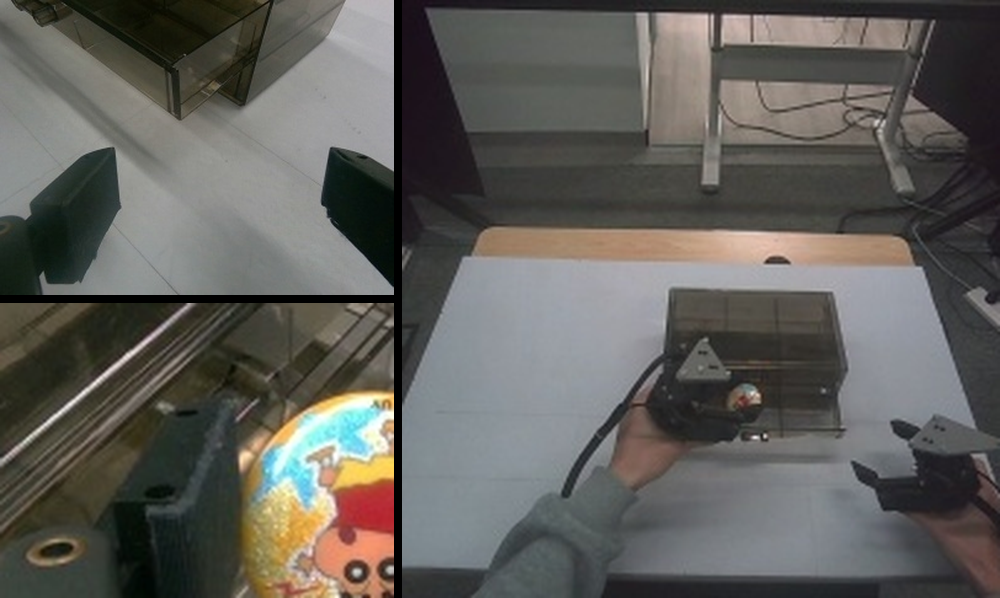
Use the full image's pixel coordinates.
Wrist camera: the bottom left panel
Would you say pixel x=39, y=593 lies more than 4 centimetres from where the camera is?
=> yes
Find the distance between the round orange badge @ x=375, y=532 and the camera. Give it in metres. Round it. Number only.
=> 0.09
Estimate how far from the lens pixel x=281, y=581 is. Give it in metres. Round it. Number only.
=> 0.09
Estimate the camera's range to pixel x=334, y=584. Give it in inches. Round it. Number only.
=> 4
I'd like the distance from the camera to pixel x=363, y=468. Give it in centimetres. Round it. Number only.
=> 9
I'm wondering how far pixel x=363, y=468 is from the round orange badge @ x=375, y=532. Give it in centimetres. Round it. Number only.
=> 1
